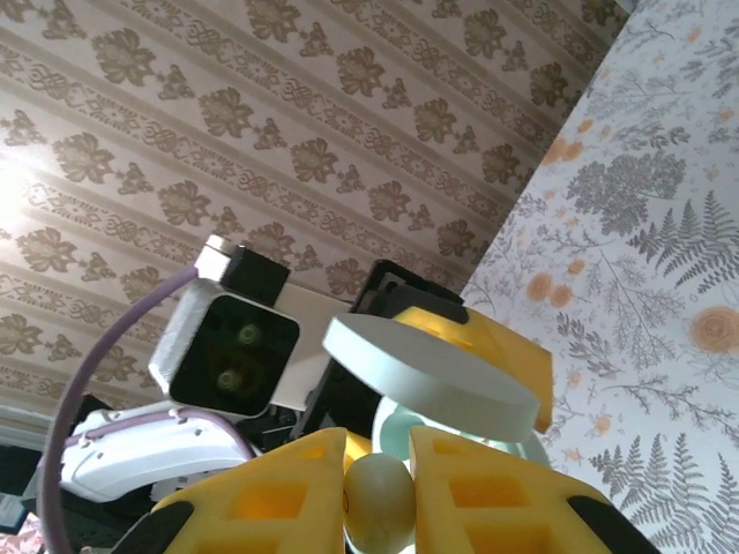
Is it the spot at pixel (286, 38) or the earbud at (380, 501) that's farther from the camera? spot at pixel (286, 38)
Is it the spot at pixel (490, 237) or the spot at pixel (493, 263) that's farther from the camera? spot at pixel (490, 237)
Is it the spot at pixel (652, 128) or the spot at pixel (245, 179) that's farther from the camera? spot at pixel (245, 179)
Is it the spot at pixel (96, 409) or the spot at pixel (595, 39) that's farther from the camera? spot at pixel (595, 39)
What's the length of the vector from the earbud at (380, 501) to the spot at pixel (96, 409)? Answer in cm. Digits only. 42.6
